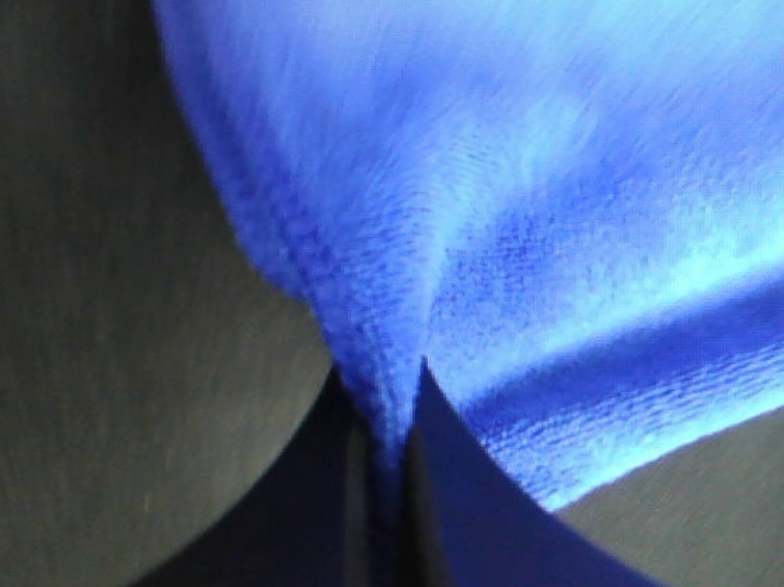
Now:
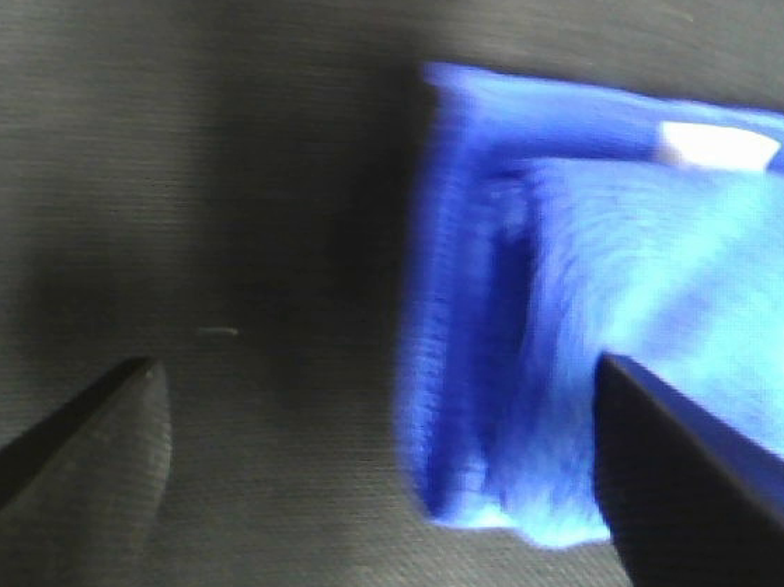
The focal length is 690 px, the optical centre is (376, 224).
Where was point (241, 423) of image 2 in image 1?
out of view
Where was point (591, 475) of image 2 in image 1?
on the gripper
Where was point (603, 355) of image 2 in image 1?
on the gripper
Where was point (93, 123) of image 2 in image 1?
out of view
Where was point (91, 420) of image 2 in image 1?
on the gripper
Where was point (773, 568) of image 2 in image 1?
on the gripper
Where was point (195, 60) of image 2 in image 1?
out of view
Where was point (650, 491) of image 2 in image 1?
on the gripper
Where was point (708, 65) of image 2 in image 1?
out of view
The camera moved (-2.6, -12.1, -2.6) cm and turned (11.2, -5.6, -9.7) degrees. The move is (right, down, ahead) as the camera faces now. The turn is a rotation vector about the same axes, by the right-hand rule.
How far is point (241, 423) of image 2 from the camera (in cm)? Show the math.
In image 1: out of view, so can't triangulate
Depth: about 15.1 cm
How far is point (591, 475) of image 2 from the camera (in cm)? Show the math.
In image 1: it moves with the camera, so can't triangulate
Depth: about 12.0 cm
